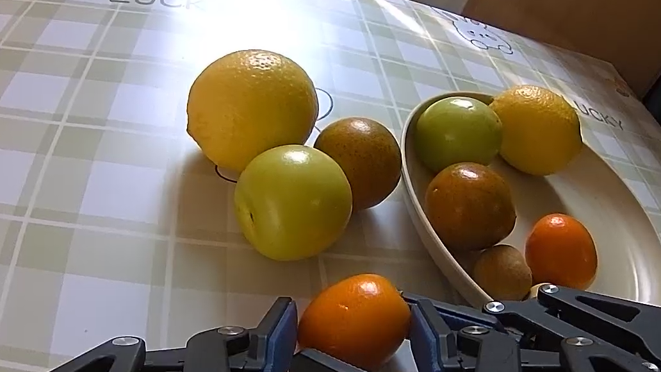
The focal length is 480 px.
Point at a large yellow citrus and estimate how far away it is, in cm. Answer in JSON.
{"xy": [252, 108], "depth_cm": 18.9}
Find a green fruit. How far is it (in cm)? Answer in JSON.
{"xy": [293, 202], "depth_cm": 16.9}
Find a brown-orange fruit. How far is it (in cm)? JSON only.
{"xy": [360, 154], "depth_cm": 20.6}
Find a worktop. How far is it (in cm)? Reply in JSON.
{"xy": [8, 160], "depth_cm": 17.4}
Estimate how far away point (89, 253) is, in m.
0.165
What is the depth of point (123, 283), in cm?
16.3
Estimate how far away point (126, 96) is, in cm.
22.8
